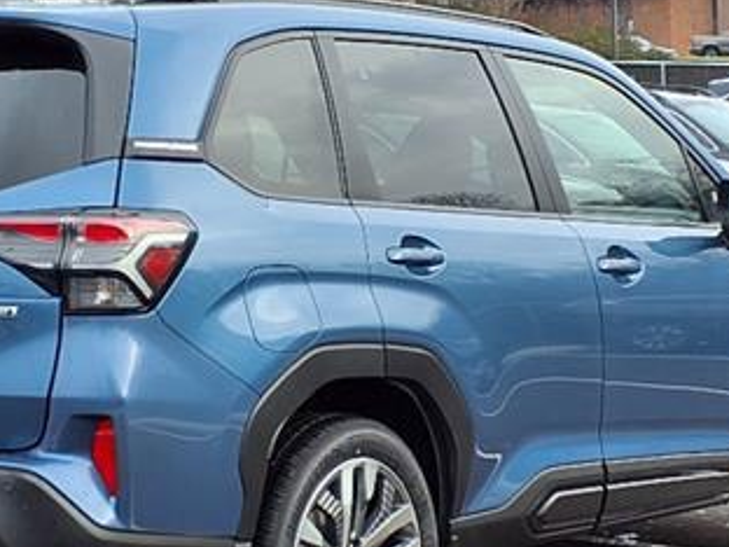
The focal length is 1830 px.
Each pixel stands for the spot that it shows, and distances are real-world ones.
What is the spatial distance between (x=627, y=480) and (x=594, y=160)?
0.98 meters

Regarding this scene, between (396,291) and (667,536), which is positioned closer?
(396,291)

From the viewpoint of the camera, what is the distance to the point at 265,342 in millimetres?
4274

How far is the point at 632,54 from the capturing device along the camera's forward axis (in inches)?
2078

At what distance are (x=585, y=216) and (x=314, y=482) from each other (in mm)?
1460

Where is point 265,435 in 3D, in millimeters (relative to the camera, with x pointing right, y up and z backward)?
(-232, -379, -4273)

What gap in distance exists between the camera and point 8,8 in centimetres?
436

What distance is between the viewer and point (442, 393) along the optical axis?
478 cm

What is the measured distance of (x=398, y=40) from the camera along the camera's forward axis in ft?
16.8

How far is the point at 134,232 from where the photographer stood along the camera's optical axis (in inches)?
160

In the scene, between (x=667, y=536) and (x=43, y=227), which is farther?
(x=667, y=536)

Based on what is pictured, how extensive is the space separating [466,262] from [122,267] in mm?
1181

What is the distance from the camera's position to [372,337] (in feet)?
14.9

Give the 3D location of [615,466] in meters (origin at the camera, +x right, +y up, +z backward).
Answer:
(0.74, -0.57, -5.45)

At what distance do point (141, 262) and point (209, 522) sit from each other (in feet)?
2.03

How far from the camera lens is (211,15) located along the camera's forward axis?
4589 mm

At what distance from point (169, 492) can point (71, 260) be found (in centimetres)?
56

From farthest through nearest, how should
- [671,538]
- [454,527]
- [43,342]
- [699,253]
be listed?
1. [671,538]
2. [699,253]
3. [454,527]
4. [43,342]

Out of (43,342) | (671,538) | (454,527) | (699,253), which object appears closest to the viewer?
(43,342)

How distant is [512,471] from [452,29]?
1297mm

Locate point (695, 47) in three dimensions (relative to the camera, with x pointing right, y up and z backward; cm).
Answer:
(1272, 870, -7153)

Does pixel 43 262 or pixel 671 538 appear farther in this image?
pixel 671 538

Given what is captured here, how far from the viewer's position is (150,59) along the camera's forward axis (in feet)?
14.3
